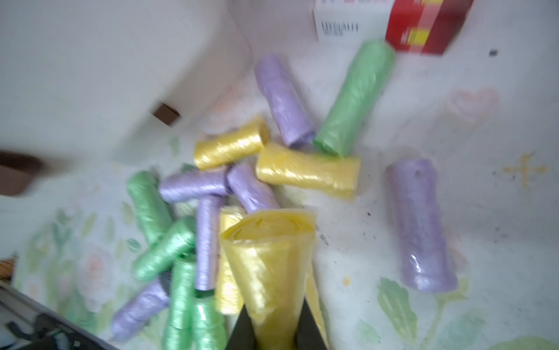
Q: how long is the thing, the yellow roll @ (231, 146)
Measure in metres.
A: ~0.102 m
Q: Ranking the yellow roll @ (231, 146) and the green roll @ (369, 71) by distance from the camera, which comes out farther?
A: the yellow roll
